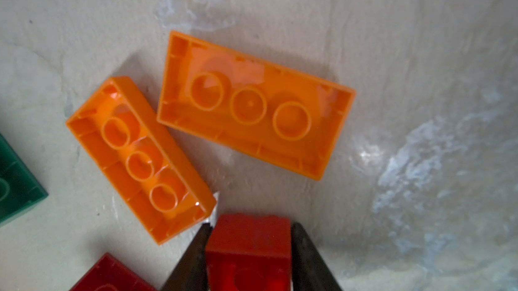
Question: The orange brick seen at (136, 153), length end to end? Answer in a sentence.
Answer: It's 2.5 in long.

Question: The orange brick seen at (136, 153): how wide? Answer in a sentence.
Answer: That'd be about 1.3 in.

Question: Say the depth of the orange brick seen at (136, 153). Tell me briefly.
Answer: Looks like 3.5 in.

